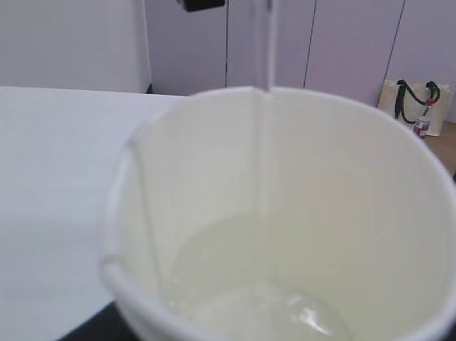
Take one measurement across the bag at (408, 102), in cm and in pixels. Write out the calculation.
Real size ≈ 33.0 cm
Endpoints: (380, 95), (447, 112)
Size in pixels = √((447 - 380)² + (112 - 95)²) = 69 px
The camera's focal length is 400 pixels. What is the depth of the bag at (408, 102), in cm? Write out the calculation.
Depth = focal length · real size / size in pixels = 400 · 33.0 / 69 = 191.3 cm
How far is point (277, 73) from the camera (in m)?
1.674
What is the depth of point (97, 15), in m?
1.075
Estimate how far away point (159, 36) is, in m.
1.575
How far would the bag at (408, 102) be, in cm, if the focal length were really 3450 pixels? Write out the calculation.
Depth = focal length · real size / size in pixels = 3450 · 33.0 / 69 = 1650.0 cm
